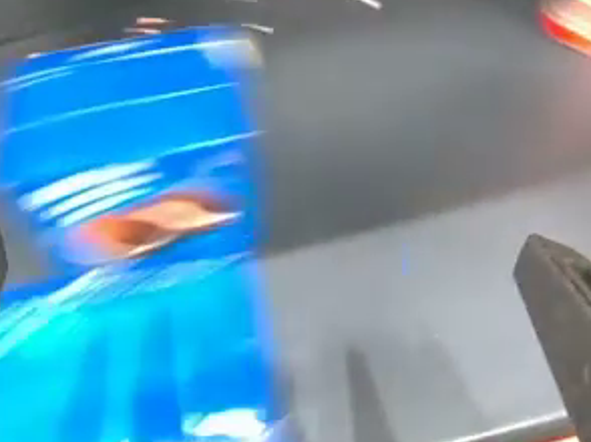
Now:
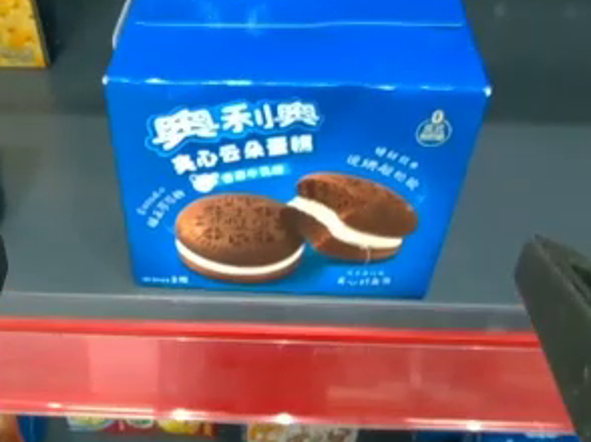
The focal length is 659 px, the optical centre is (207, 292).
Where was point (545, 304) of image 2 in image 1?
on the gripper
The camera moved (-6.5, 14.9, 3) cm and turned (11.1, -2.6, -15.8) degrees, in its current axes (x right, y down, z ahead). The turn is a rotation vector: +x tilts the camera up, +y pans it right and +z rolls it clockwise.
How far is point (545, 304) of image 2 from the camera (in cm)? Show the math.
Match in image 1: it moves with the camera, so can't triangulate
Estimated depth: about 11.4 cm
